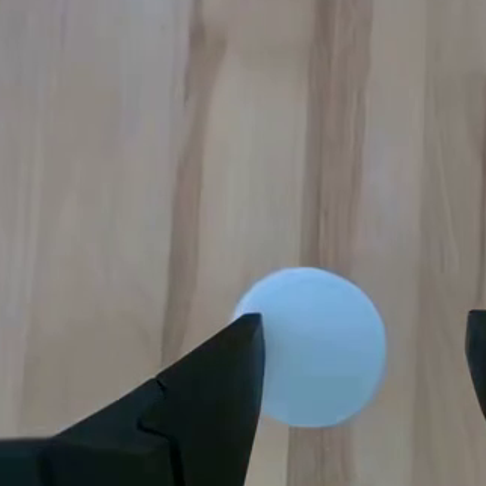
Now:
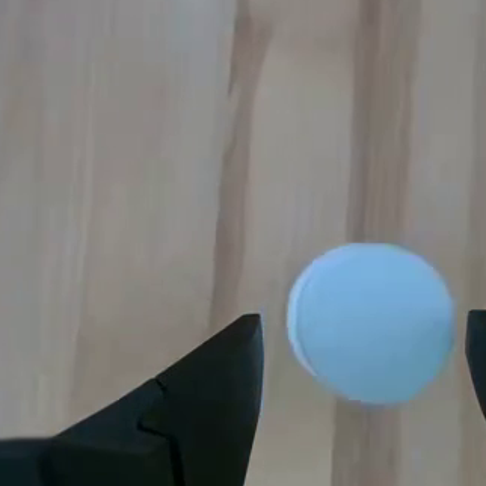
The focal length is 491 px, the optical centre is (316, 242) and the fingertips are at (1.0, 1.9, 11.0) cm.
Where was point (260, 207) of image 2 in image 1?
[214, 218]
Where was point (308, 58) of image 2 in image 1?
[263, 68]
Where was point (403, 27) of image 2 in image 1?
[357, 40]
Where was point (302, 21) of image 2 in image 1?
[257, 32]
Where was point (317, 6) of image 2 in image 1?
[273, 17]
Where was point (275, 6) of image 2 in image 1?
[231, 17]
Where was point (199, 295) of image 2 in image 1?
[152, 308]
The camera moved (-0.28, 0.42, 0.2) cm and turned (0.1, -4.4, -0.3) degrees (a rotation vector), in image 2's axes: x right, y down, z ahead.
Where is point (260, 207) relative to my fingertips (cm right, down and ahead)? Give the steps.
Same point in image 1: (214, 218)
Lens distortion: small
Corrected for the turn = (214, 218) rotated by (-0.1, 4.4, 0.3) degrees = (253, 219)
Shift in y = 219 - 207 = 12 px
Pixels from centre = 219 - 242 = -23 px
Depth = (focal length * move down - pixels from centre * move ahead) / shift = (491 * 0.42 - (-23) * 0.2) / 12 = (206.22 - (-4.6)) / 12 = 210.82 / 12 = 17.6 cm
Right of the camera = (x - centre x) * depth / focal length = (260 - 316) * 17.6 / 491 = -2.0 cm
Down from the camera = (y - centre y) * depth / focal length = (207 - 242) * 17.6 / 491 = -1.3 cm
Offset = (right, down, depth) - fingertips = (-2.0, -1.3, 17.6) - (1.0, 1.9, 11.0) = (-3.0, -3.2, 6.6) cm
Is that point where the fingertips would close? no
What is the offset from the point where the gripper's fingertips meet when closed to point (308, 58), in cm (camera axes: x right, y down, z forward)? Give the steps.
Same point in image 1: (263, 68)
Lens distortion: small
Corrected for the turn = (263, 68) rotated by (-0.1, 4.4, 0.3) degrees = (302, 70)
Shift in y = 70 - 58 = 12 px
Pixels from centre = 70 - 242 = -172 px
Depth = (focal length * move down - pixels from centre * move ahead) / shift = (491 * 0.42 - (-172) * 0.2) / 12 = (206.22 - (-34.4)) / 12 = 240.62 / 12 = 20.1 cm
Right of the camera = (x - centre x) * depth / focal length = (308 - 316) * 20.1 / 491 = -0.3 cm
Down from the camera = (y - centre y) * depth / focal length = (58 - 242) * 20.1 / 491 = -7.5 cm
Offset = (right, down, depth) - fingertips = (-0.3, -7.5, 20.1) - (1.0, 1.9, 11.0) = (-1.3, -9.4, 9.1) cm
Is that point where the fingertips would close? no
